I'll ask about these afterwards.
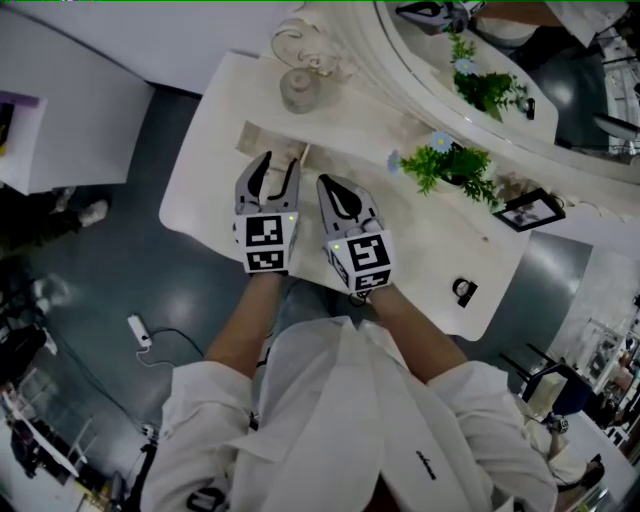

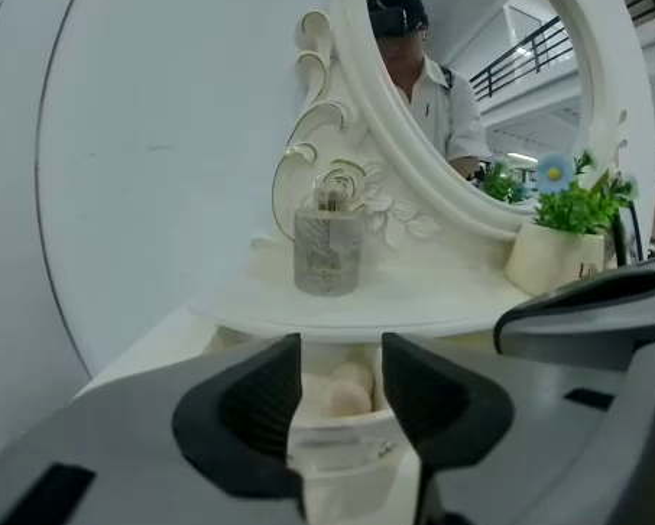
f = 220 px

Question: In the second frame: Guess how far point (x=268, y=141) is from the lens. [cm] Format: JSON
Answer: {"estimate_cm": 26.5}

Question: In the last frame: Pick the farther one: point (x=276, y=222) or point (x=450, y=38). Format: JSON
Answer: {"estimate": "point (x=450, y=38)"}

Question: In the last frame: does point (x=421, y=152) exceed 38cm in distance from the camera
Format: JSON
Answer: {"estimate": false}

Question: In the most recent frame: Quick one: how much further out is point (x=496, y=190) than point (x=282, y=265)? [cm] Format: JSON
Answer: {"estimate_cm": 5.7}

